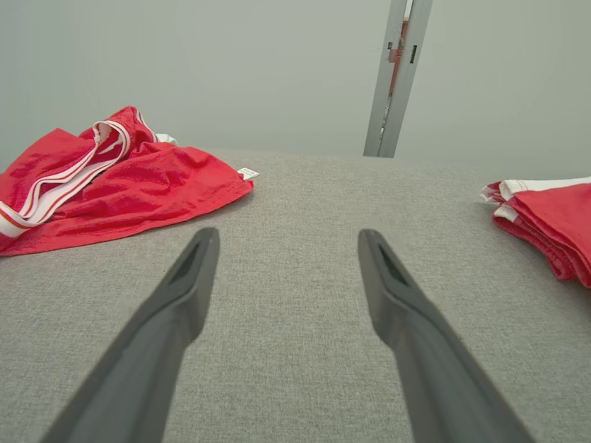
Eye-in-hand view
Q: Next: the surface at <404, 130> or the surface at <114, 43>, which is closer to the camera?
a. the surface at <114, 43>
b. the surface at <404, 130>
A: a. the surface at <114, 43>
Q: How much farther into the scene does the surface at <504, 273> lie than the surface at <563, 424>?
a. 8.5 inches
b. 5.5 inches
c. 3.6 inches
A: c. 3.6 inches
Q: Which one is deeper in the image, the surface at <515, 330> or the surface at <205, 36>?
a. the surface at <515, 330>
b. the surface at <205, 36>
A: b. the surface at <205, 36>
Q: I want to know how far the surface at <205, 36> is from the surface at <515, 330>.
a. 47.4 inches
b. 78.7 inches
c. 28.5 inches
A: c. 28.5 inches
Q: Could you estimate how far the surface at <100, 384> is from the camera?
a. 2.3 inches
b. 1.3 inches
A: a. 2.3 inches
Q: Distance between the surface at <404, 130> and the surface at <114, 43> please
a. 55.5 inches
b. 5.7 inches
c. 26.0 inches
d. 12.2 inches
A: c. 26.0 inches
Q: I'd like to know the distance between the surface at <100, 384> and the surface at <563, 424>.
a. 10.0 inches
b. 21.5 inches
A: a. 10.0 inches
